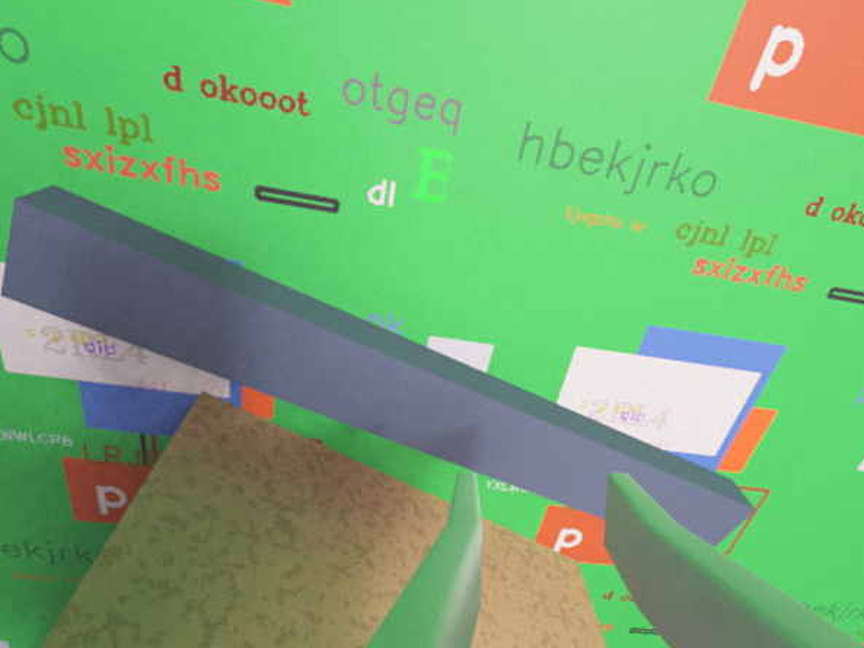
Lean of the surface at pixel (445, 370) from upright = 1°
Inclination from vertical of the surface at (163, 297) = 90°
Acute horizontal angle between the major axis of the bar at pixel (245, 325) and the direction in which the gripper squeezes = 28°
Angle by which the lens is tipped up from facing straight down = 26°
